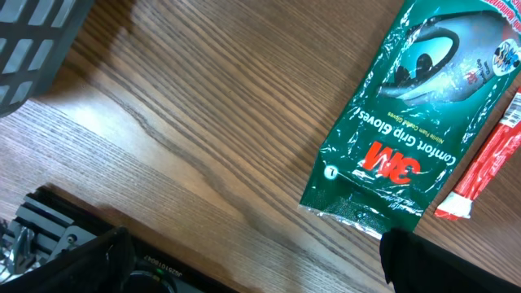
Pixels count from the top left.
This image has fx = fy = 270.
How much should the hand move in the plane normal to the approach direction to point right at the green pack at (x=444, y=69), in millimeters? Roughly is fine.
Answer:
165mm to the right, 32mm up
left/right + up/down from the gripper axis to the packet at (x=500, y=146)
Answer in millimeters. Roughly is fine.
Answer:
247mm to the right, 46mm down
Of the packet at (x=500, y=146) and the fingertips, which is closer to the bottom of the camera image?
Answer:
the fingertips
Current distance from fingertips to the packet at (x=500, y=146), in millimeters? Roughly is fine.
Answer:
roughly 304mm
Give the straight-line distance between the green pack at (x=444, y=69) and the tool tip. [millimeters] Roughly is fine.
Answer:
roughly 241mm
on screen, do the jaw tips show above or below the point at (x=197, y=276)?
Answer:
above
